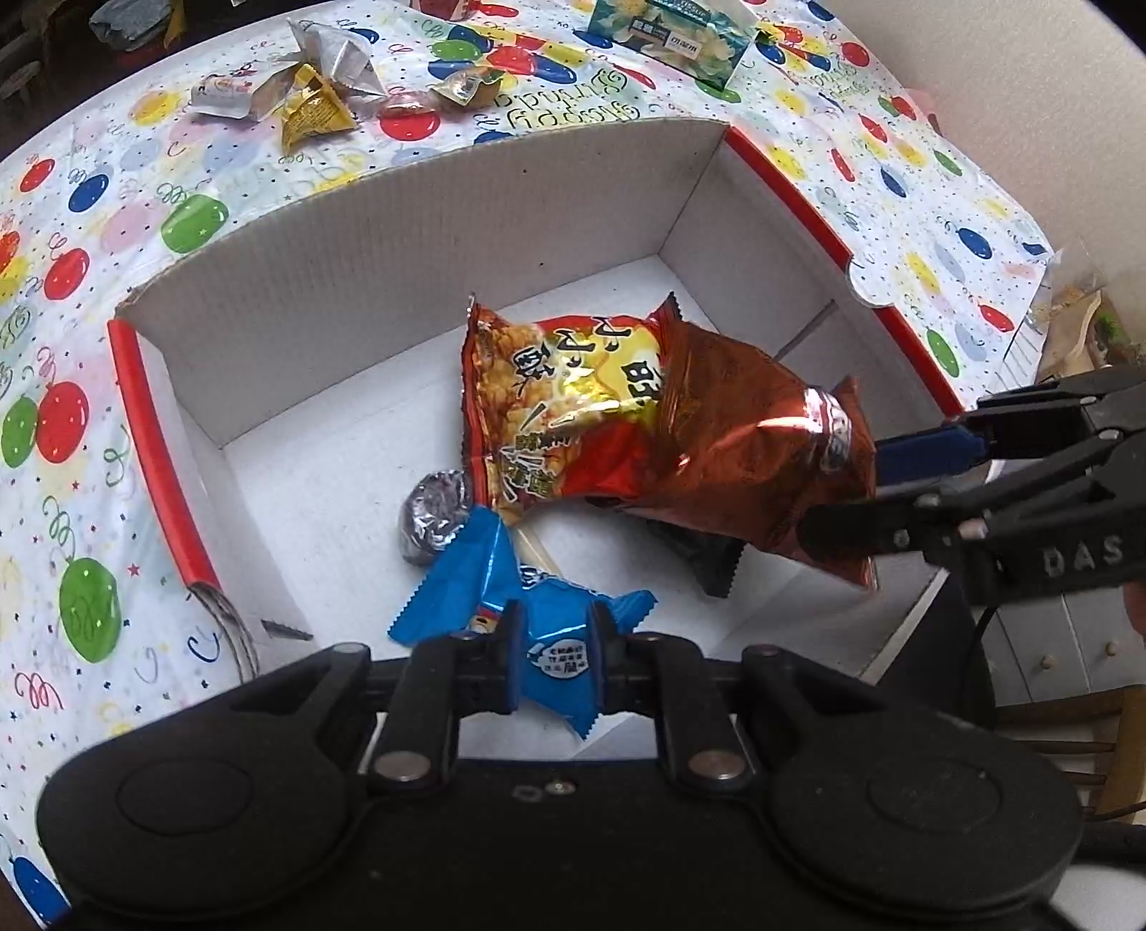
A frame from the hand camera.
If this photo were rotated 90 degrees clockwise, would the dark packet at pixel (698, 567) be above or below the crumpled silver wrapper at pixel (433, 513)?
below
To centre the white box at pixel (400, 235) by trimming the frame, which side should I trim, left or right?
right
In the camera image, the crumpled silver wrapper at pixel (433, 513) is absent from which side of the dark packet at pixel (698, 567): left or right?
right
